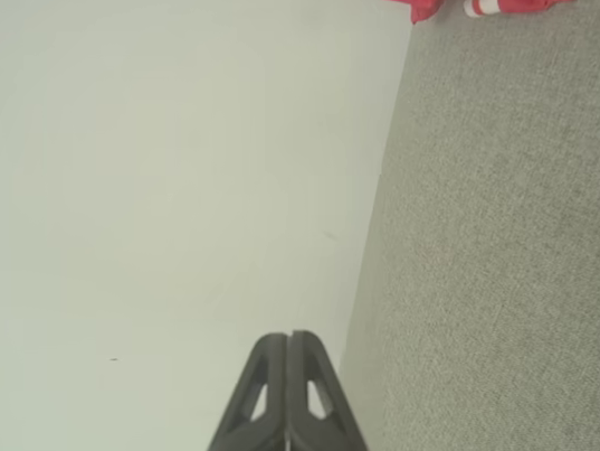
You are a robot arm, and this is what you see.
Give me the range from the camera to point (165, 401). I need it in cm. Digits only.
69.4
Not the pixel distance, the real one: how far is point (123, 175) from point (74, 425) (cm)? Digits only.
33.9
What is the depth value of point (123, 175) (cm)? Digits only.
62.5
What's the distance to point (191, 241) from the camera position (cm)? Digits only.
64.7
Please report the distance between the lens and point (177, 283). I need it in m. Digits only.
0.658
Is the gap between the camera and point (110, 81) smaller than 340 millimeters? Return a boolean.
false
